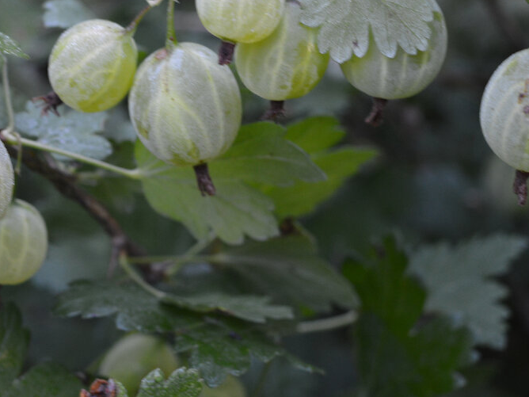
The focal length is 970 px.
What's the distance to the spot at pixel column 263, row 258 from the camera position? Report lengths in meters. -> 0.202
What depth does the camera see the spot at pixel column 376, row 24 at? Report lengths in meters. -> 0.150
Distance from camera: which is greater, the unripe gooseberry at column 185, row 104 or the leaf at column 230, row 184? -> leaf
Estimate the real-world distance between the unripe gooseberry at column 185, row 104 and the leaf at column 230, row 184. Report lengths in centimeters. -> 3.3
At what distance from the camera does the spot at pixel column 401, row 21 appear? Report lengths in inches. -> 5.8
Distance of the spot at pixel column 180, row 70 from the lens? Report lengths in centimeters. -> 14.8
